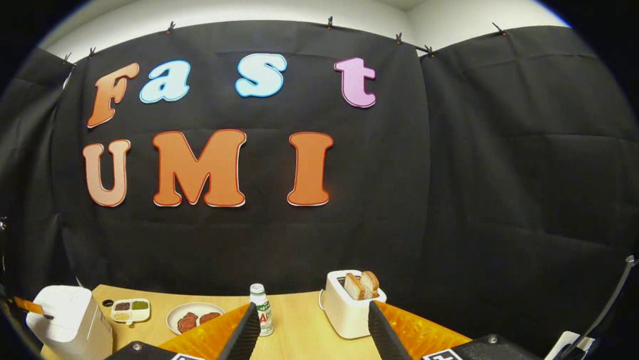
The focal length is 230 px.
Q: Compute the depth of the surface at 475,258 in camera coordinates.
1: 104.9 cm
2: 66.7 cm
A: 2
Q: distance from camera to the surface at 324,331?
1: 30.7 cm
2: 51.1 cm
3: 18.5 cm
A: 2
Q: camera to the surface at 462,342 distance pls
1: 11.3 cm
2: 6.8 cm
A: 2
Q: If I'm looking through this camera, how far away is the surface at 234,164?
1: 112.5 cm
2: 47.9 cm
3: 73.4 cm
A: 3
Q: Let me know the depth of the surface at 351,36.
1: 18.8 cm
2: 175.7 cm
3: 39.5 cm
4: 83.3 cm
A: 4
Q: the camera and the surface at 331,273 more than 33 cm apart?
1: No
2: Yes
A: 2
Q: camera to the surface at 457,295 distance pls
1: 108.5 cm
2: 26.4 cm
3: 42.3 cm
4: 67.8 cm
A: 4
